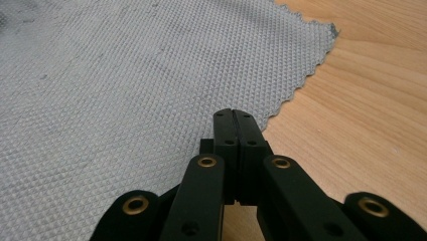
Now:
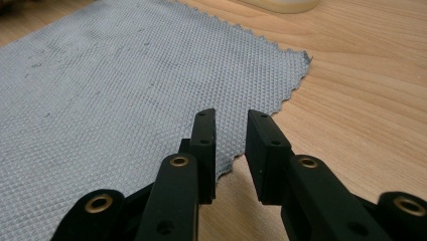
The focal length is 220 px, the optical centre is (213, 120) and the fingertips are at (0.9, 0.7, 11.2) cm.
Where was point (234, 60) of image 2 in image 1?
[253, 29]
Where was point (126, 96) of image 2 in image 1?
[133, 61]
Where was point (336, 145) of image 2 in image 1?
[363, 150]
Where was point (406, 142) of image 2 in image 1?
out of view
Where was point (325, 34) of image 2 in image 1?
[349, 19]
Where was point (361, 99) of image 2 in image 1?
[389, 98]
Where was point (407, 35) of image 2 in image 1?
out of view
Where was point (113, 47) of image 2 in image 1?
[117, 6]
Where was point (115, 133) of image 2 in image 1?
[122, 100]
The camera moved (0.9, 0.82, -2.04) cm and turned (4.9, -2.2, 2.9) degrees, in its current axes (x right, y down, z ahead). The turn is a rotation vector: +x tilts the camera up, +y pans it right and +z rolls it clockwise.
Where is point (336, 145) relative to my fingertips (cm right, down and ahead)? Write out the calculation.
Match in image 1: (363, 150)
Lens distortion: small
Corrected for the turn = (363, 150) rotated by (-4.9, 2.2, -2.9) degrees = (380, 162)
Shift in x = 380 - 336 = 44 px
Pixels from centre = 380 - 213 = 167 px
Depth = (focal length · move right - pixels from centre · move ahead) / shift = (220 · 0.9 - 167 · (-2.04)) / 44 = (198 - (-340.68)) / 44 = 538.68 / 44 = 12.2 cm
Right of the camera = (x - centre x) · depth / focal length = (336 - 213) · 12.2 / 220 = 6.8 cm
Down from the camera = (y - centre y) · depth / focal length = (145 - 120) · 12.2 / 220 = 1.4 cm
Offset = (right, down, depth) - fingertips = (6.8, 1.4, 12.2) - (0.9, 0.7, 11.2) = (5.9, 0.7, 1.0) cm
Between the fingers? no
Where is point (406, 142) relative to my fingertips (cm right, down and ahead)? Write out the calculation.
Match in image 1: out of view, so can't triangulate
Depth ≈ 12.6 cm
Right of the camera ≈ 11.2 cm
Down from the camera ≈ 1.3 cm
Offset = (right, down, depth) - fingertips = (11.2, 1.3, 12.6) - (0.9, 0.7, 11.2) = (10.3, 0.6, 1.4) cm
Between the fingers? no
